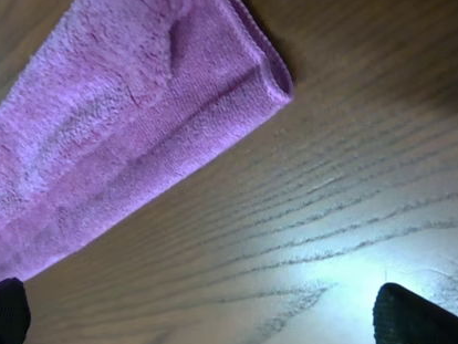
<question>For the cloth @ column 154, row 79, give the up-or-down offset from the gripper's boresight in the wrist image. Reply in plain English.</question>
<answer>In the gripper frame, the vertical correction needed to align with the cloth @ column 154, row 79 is 4.3 cm up.</answer>
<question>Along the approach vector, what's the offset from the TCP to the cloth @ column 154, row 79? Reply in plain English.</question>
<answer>Along the tool axis, the cloth @ column 154, row 79 sits beyond the tool tip by 10.1 cm.</answer>
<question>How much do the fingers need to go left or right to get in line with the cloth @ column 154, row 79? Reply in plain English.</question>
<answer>The lateral offset of the cloth @ column 154, row 79 from the gripper fingertips is 2.1 cm left.</answer>
